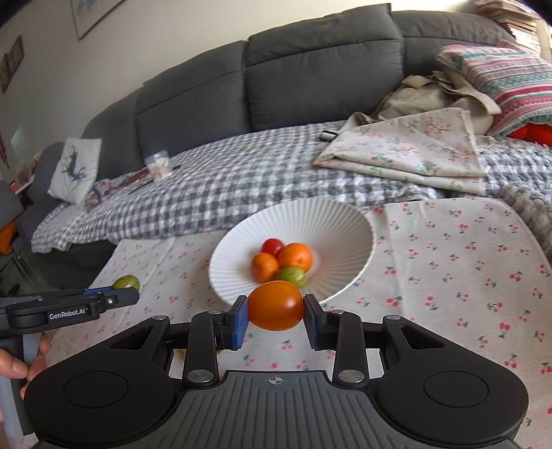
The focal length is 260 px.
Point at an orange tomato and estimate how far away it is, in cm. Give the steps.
Location: (275, 304)
Opposite edges: (275, 280), (275, 330)
Apparent size = 330 - 280 = 50 px
Actual size: about 2.6 cm
Depth = focal length * actual size / apparent size = 260 * 2.6 / 50 = 13.5 cm
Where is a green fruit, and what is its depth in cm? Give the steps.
Location: (296, 273)
Opposite edges: (278, 271), (306, 280)
Apparent size = sqrt((306 - 278)^2 + (280 - 271)^2) = 29 px
Actual size: about 3.4 cm
Depth = focal length * actual size / apparent size = 260 * 3.4 / 29 = 30.5 cm
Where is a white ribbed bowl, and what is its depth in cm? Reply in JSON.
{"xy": [338, 234], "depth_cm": 34.1}
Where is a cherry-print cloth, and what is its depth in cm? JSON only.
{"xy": [461, 267], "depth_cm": 24.7}
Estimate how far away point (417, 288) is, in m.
0.255
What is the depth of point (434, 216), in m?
0.319
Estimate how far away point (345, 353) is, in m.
0.067
